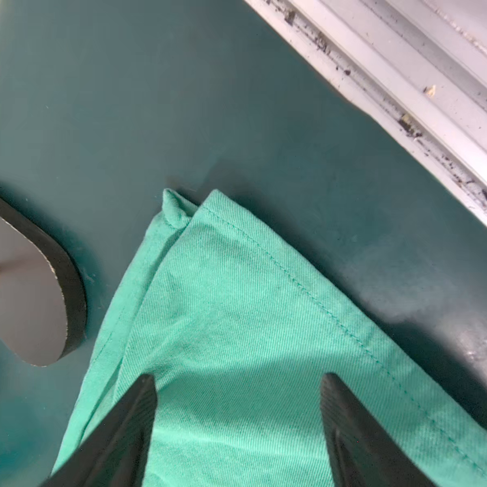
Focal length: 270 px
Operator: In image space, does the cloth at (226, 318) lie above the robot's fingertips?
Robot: Yep
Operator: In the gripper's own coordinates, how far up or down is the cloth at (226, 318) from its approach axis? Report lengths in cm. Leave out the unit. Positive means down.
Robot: 3.9
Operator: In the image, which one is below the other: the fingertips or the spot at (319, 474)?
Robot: The spot at (319, 474)
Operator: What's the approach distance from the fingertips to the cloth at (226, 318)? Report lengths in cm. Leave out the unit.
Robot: 8.0
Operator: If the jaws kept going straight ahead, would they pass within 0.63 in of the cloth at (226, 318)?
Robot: Nope
